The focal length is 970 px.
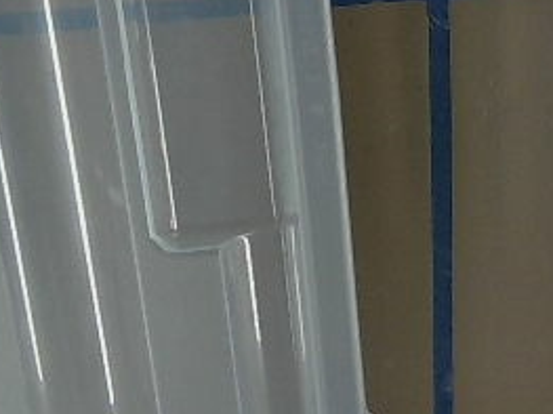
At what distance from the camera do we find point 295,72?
0.281 metres

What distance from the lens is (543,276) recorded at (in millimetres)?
495

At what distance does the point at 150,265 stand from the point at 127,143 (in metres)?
0.057

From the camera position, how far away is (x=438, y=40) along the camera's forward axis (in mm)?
447

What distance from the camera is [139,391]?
460 millimetres

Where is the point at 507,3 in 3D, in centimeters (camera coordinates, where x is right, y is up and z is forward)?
(10.6, 9.3, 44.4)

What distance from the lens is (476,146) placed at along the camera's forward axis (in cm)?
46.7

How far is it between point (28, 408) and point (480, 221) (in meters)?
0.234

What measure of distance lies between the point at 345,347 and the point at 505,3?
0.215 m

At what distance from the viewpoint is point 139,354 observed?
45.3 cm

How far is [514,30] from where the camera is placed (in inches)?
17.68

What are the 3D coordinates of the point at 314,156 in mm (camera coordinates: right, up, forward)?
(11, 15, 280)

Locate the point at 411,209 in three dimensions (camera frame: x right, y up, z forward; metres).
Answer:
(0.065, -0.001, 0.476)

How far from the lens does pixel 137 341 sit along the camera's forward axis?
0.451 m

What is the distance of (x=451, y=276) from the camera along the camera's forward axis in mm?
491
